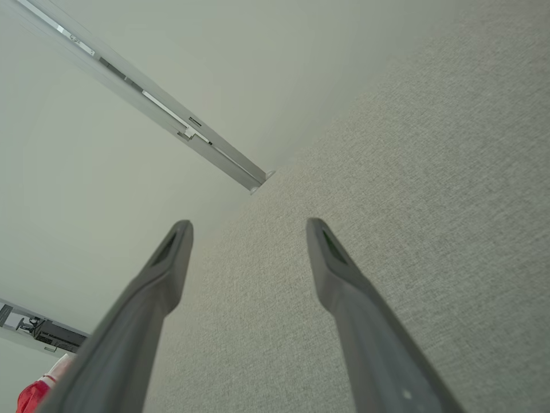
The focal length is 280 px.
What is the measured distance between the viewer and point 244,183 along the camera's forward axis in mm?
811

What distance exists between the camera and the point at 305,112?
718mm

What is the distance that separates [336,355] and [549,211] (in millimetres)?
149

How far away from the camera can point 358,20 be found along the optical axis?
0.625m

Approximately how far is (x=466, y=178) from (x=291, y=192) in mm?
194

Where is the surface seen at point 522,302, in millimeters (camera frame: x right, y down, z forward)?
(121, 47, 150)

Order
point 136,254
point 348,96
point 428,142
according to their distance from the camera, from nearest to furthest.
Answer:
point 428,142
point 348,96
point 136,254

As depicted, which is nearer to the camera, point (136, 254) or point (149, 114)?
point (149, 114)

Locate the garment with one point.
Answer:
[35,395]

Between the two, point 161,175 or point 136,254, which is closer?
point 161,175

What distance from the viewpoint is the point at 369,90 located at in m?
0.386

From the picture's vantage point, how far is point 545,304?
144 millimetres

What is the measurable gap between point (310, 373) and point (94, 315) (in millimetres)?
1156

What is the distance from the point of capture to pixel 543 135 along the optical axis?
186 mm

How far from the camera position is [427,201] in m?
0.217

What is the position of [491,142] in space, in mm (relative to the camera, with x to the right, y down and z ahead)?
(147, -44, 207)

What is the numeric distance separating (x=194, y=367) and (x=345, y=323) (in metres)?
0.294

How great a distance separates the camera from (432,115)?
0.262 metres
